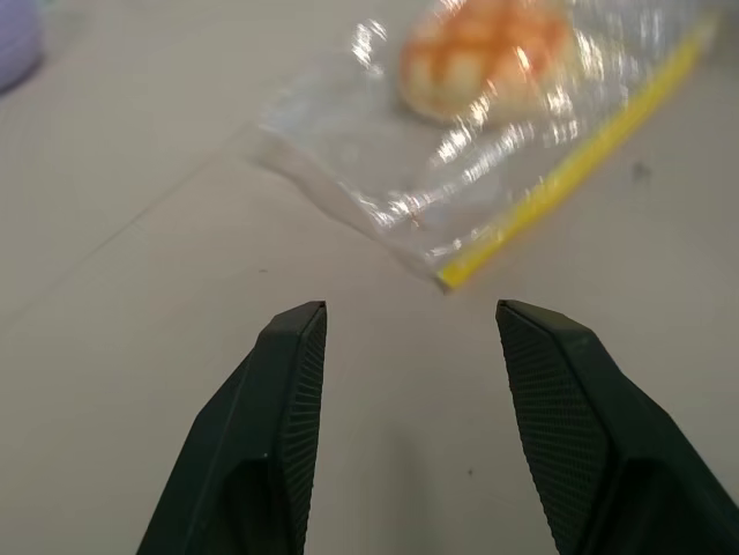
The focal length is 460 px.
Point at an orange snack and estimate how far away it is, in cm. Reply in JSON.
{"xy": [480, 54], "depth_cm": 21.9}
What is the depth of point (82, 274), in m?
0.196
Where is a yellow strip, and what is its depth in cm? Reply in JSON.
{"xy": [573, 170], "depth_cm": 17.7}
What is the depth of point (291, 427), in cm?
6.3
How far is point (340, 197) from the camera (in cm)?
19.2
